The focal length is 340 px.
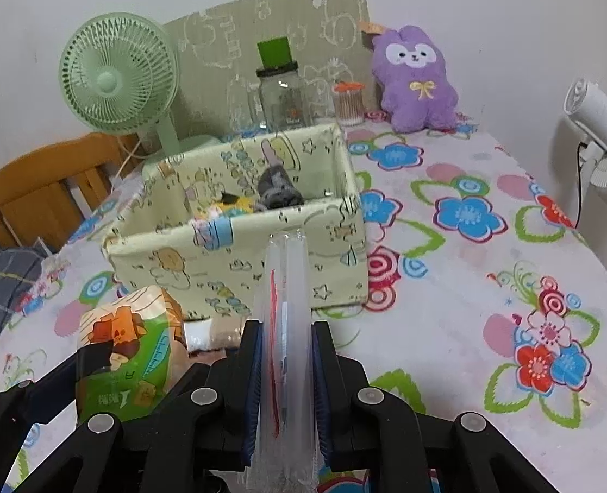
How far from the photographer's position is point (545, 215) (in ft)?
0.972

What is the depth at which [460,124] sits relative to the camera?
519 millimetres

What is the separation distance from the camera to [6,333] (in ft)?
0.992

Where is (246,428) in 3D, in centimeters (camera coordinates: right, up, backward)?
(-1.3, -4.2, -6.9)

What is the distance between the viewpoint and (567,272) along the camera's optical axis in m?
0.232

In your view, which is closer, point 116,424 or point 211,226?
point 116,424

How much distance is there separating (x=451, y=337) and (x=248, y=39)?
0.623 m

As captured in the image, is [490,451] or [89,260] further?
[89,260]

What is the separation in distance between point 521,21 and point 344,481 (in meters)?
0.816

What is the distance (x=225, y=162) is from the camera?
335 mm

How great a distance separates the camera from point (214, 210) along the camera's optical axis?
305 millimetres

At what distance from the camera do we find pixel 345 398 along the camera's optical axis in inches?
3.01

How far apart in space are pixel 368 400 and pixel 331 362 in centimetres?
1.9

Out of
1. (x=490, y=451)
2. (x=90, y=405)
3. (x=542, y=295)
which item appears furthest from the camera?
(x=542, y=295)

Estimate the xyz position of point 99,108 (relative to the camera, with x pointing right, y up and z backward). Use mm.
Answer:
(-323, 223, -430)

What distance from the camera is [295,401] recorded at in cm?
9.9

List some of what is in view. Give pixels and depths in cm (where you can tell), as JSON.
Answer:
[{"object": "clear plastic zip bag", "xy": [286, 353]}, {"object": "open pale-green fabric box", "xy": [244, 250], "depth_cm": 22.1}]

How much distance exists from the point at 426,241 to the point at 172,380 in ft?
0.836
